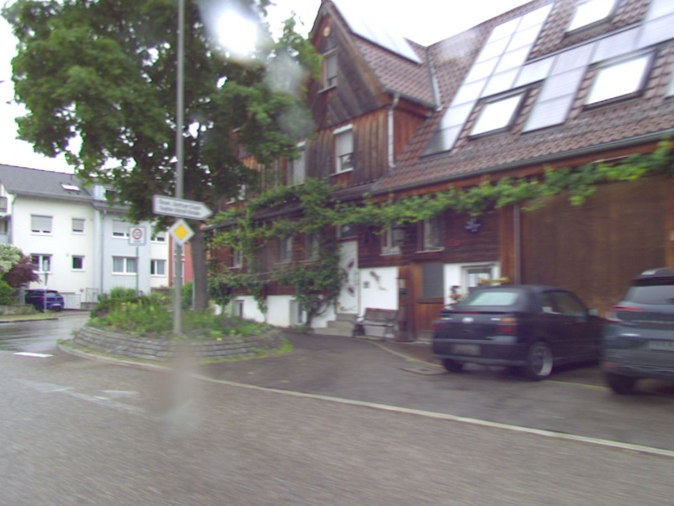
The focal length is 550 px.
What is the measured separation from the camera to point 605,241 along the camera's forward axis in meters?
10.7

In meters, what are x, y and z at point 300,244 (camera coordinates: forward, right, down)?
(17.91, -1.20, -0.26)

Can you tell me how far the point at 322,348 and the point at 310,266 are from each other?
461 centimetres

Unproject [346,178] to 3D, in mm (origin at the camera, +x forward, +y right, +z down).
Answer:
(16284, 280, -2112)

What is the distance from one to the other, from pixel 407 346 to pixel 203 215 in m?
5.50

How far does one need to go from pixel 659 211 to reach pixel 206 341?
28.7ft

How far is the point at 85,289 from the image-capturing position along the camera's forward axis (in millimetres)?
42926

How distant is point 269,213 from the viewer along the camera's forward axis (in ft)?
60.8

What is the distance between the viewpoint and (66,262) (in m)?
42.2

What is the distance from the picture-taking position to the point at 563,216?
11.4 metres

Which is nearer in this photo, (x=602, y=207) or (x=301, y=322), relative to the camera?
(x=602, y=207)

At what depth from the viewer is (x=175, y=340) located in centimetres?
1064

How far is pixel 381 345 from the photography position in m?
13.2

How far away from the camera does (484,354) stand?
7.78 meters

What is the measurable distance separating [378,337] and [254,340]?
4484 millimetres

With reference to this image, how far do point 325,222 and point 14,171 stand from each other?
39524 millimetres

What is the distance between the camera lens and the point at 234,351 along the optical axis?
1044cm

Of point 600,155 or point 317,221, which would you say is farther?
point 317,221

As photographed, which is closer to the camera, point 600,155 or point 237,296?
point 600,155

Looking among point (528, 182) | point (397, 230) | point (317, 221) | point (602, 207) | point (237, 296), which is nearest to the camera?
point (602, 207)

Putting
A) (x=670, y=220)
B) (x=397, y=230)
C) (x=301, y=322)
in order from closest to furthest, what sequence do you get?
(x=670, y=220)
(x=397, y=230)
(x=301, y=322)

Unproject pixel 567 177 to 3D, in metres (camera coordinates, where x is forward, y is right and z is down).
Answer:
(10.87, 4.55, -1.45)

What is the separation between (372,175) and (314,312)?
4.49 m
